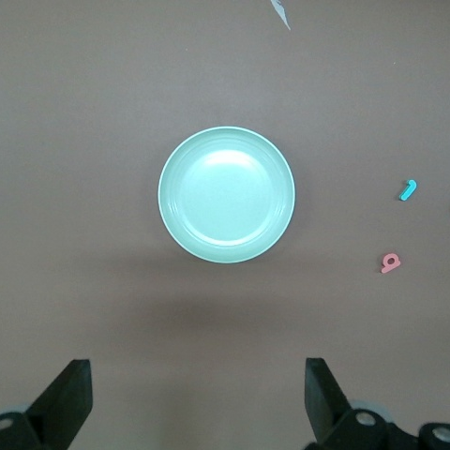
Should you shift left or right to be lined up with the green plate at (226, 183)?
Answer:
right
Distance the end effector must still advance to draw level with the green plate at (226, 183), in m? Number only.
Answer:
0.388
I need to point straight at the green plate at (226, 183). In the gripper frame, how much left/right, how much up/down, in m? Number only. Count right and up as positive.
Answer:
0.016, 0.097
